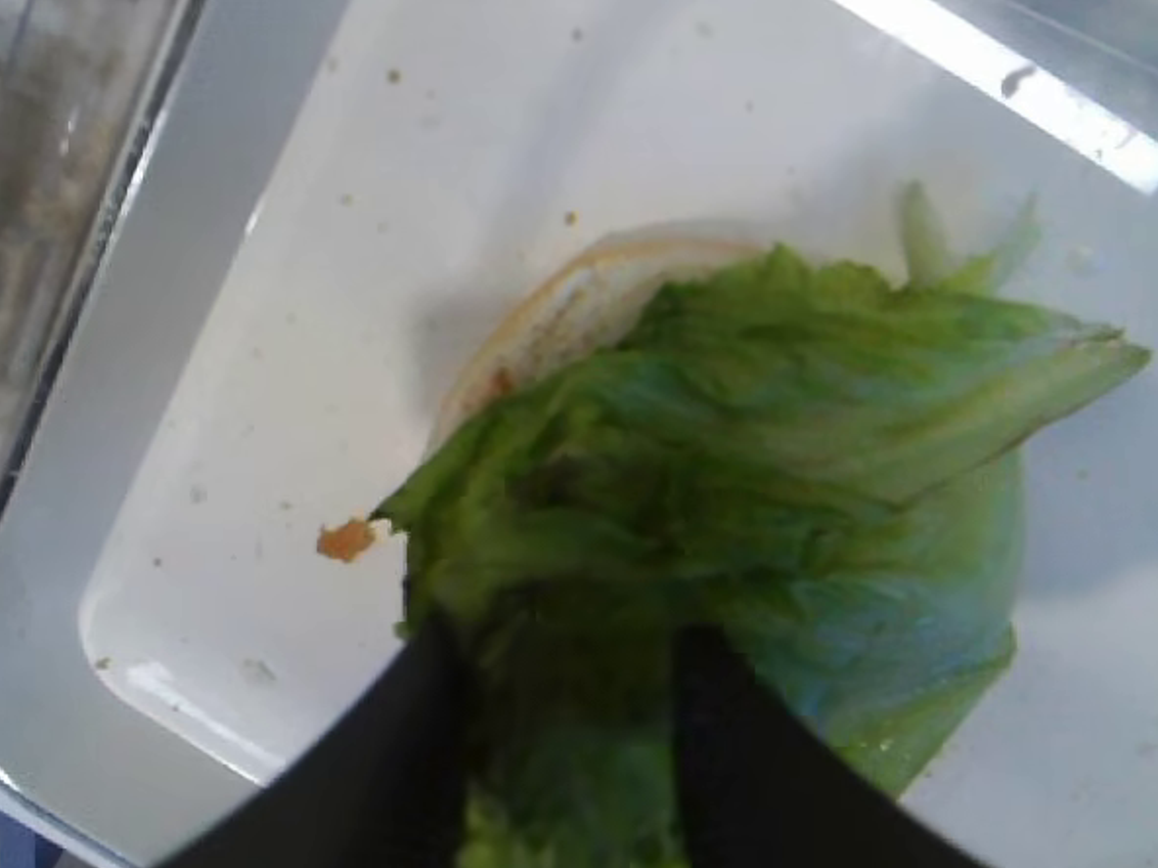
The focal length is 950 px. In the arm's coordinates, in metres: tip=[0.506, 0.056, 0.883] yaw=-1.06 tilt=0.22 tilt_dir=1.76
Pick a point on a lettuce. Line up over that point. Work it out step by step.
Lettuce: pixel (783, 466)
Where the gripper would land: (633, 528)
Offset right in the image ≈ 0.024 m
Offset up in the image ≈ 0.025 m
Image right, in the arm's axes = (cos(yaw), sin(yaw)) = (cos(-1.06), sin(-1.06)) = (0.489, -0.872)
Image up, in the arm's axes = (-sin(yaw), cos(yaw)) = (0.872, 0.489)
Move = offset right · image right + offset up · image up = 0.024 · (0.489, -0.872) + 0.025 · (0.872, 0.489) = (0.034, -0.009) m
Goal = tip + move = (0.506, 0.056) + (0.034, -0.009) = (0.540, 0.047) m
Distance to move = √(0.034² + (-0.009)²) = 0.035 m
Already lined up (within 0.02 m)? 0.035 ≥ 0.02, so no
